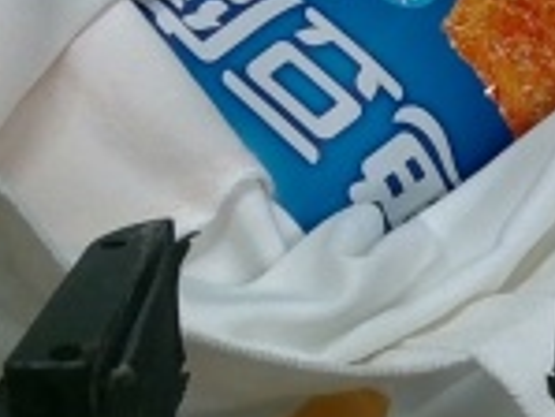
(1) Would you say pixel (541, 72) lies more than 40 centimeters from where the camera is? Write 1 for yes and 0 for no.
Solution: 0
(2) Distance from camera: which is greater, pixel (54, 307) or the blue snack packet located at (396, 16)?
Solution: The farther one is the blue snack packet located at (396, 16).
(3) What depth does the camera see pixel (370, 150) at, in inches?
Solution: Estimated at 8.2 inches.
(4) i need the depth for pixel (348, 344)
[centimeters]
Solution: It's 14.8 centimeters away.
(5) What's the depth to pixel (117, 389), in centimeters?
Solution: 7.4 centimeters, roughly.
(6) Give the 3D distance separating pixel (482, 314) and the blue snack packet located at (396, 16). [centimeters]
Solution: roughly 10.4 centimeters
